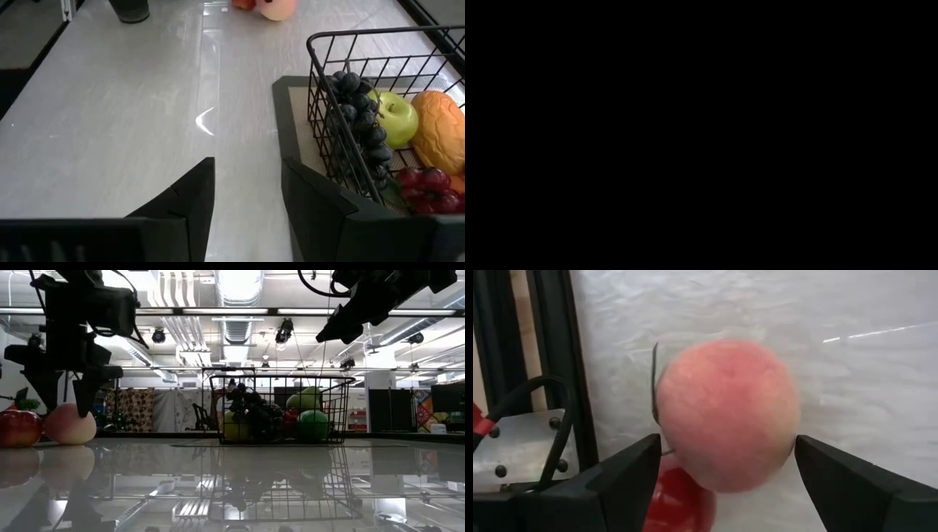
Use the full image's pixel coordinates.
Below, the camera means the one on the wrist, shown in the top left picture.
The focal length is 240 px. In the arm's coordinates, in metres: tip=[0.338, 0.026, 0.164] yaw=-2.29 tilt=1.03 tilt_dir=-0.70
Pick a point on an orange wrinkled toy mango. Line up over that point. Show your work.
Orange wrinkled toy mango: at (440, 142)
Where the gripper would land: (248, 250)
Gap right in the picture ~ 0.208 m
Gap up in the picture ~ 0.095 m
Picture right, in the arm's axes = (cos(yaw), sin(yaw)) = (cos(-2.29), sin(-2.29)) = (-0.659, -0.752)
Picture up, in the arm's axes = (-sin(yaw), cos(yaw)) = (0.752, -0.659)
Move = gap right * picture right + gap up * picture up = 0.208 * (-0.659, -0.752) + 0.095 * (0.752, -0.659) = (-0.066, -0.219) m
New position = tip + move = (0.338, 0.026) + (-0.066, -0.219) = (0.272, -0.193) m
Distance to move = sqrt((-0.066)**2 + (-0.219)**2) = 0.229 m
Lined up before moving (within 0.02 m)? 0.229 >= 0.02, so no
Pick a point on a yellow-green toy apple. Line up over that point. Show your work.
Yellow-green toy apple: at (396, 120)
Where the gripper would land: (248, 250)
Gap right in the picture ~ 0.162 m
Gap up in the picture ~ 0.113 m
Picture right, in the arm's axes = (cos(yaw), sin(yaw)) = (cos(-2.29), sin(-2.29)) = (-0.659, -0.752)
Picture up, in the arm's axes = (-sin(yaw), cos(yaw)) = (0.752, -0.659)
Move = gap right * picture right + gap up * picture up = 0.162 * (-0.659, -0.752) + 0.113 * (0.752, -0.659) = (-0.022, -0.196) m
New position = tip + move = (0.338, 0.026) + (-0.022, -0.196) = (0.316, -0.170) m
Distance to move = sqrt((-0.022)**2 + (-0.196)**2) = 0.197 m
Lined up before moving (within 0.02 m)? 0.197 >= 0.02, so no
